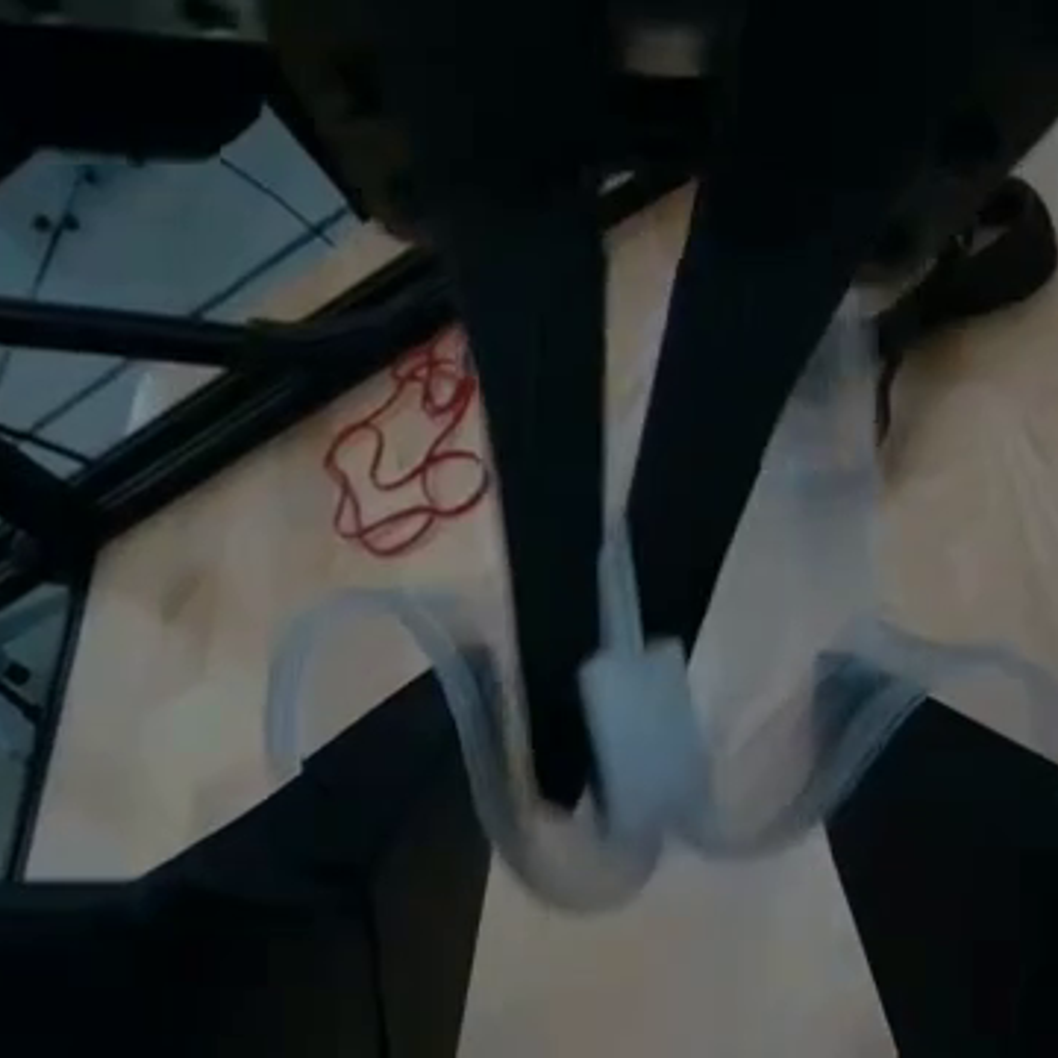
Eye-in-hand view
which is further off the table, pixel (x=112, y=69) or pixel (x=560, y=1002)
pixel (x=112, y=69)
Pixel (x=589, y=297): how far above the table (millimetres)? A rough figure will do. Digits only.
238
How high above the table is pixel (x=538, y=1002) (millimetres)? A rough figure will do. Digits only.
0
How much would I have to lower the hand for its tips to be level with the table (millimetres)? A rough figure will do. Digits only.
199
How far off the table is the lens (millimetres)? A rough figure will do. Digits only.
290
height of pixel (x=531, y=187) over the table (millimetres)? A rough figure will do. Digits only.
246
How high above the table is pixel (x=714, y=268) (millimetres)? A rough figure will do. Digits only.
235
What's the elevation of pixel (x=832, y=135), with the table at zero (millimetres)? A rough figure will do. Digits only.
238
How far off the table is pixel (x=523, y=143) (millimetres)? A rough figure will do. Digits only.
250
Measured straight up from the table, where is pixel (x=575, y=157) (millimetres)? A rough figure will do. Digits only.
247
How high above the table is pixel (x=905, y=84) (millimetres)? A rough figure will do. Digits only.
239
